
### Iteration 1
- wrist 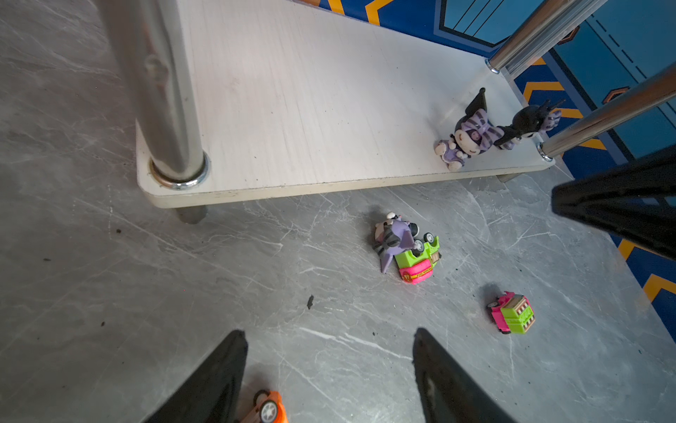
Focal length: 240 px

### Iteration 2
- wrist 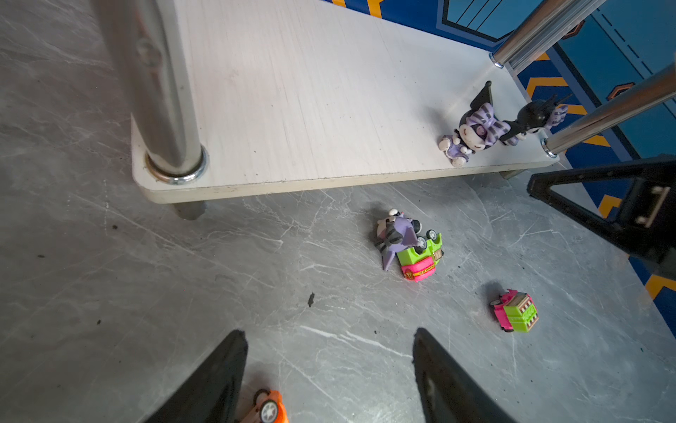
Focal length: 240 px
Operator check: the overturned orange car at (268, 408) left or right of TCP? left
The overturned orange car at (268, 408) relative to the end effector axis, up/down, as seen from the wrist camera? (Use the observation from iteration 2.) down by 7.6cm
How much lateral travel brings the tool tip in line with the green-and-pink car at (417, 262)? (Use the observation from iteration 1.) right by 9.0cm
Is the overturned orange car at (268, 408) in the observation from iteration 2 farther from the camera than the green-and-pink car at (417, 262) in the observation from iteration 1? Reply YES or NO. NO
